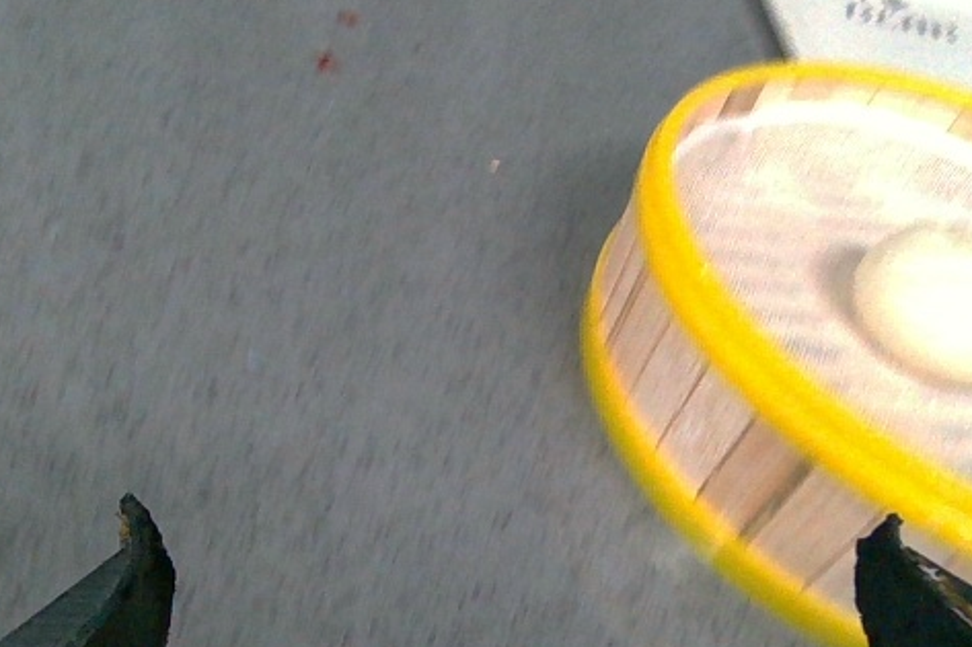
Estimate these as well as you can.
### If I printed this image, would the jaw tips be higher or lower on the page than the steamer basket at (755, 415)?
lower

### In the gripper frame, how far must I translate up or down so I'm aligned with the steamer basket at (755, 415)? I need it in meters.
down by 0.032

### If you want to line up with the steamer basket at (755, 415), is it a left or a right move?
right

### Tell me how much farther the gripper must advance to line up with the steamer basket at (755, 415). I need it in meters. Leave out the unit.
0.086

